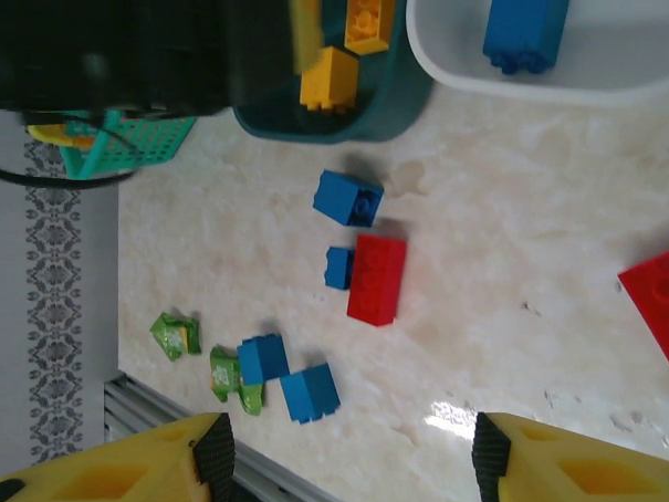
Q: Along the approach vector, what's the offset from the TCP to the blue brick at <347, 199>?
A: 0.242 m in the pointing direction.
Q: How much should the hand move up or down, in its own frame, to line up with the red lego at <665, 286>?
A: Go 0.025 m down.
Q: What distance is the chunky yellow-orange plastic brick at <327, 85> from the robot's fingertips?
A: I'd put it at 0.287 m.
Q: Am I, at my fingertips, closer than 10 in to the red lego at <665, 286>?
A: yes
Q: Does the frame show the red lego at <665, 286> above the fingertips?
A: Yes.
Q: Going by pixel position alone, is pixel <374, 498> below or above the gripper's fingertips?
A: In the picture, pixel <374, 498> is below the gripper's fingertips.
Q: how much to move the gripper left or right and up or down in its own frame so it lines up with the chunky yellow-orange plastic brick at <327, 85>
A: Shift 0.017 m left and 0.056 m up.
